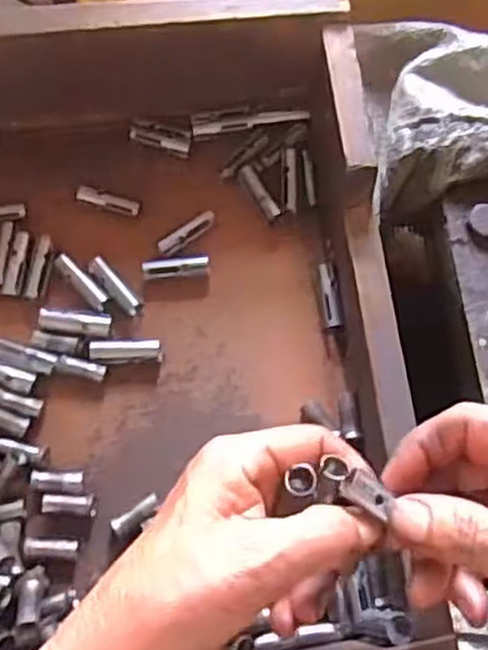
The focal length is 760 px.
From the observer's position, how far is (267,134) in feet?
1.481

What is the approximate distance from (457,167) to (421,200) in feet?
0.101

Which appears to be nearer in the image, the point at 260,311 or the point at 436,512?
the point at 436,512

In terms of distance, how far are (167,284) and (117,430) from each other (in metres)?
0.083

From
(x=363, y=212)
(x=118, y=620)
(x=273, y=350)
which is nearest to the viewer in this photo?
(x=118, y=620)

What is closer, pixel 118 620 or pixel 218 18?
pixel 118 620

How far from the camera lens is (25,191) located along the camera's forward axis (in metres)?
0.446

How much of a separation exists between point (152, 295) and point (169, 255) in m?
0.024

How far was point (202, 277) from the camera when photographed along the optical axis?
436 millimetres

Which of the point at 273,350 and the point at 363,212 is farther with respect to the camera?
the point at 273,350

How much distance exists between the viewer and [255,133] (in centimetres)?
45.0

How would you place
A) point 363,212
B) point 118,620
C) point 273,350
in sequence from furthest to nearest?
point 273,350 > point 363,212 > point 118,620

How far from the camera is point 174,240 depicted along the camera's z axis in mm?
437

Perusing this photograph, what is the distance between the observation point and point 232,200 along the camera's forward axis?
0.445m

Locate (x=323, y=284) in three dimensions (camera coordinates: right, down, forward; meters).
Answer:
(0.045, -0.023, 0.426)

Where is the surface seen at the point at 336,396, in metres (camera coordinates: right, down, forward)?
(0.050, 0.038, 0.415)

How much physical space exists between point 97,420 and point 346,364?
136 mm

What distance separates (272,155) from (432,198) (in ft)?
0.324

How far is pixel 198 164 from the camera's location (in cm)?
45.0

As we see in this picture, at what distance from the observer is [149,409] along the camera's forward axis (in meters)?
0.419

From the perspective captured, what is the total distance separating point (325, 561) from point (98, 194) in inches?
9.88

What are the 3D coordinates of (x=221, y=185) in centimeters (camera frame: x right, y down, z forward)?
(-1.3, -8.3, 44.7)

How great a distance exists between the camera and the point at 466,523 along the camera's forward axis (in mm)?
274
